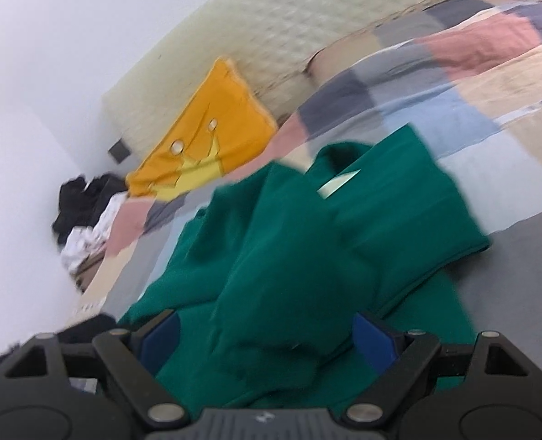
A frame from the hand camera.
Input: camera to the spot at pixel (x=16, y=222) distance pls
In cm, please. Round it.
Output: 119 centimeters
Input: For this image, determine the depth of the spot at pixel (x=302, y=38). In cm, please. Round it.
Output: 93 centimeters
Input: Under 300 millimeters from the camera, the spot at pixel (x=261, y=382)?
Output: Yep
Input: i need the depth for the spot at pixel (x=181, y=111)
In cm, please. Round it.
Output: 106 centimeters
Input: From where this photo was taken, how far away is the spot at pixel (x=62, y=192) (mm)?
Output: 1337 millimeters
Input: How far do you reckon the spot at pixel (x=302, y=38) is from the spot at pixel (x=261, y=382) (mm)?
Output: 975 millimeters
